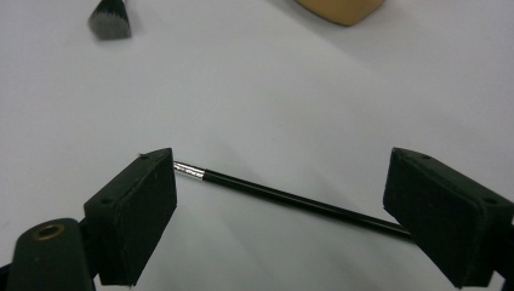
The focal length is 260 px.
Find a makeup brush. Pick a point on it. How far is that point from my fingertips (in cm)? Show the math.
Where the fingertips would meet: pixel (277, 160), depth ≈ 11.2 cm
Makeup brush: pixel (109, 26), depth ≈ 17.0 cm
Ahead = object depth − fingertip depth = 17.0 − 11.2 = 5.8 cm
Right of the fingertips ≈ -10.4 cm
Down from the fingertips ≈ -8.4 cm
Total distance = √(ahead² + right² + down²) = √(5.8² + (-10.4)² + (-8.4)²) = 14.6 cm
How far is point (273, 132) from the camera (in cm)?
14.4
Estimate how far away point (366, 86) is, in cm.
15.9
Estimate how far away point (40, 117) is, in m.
0.15
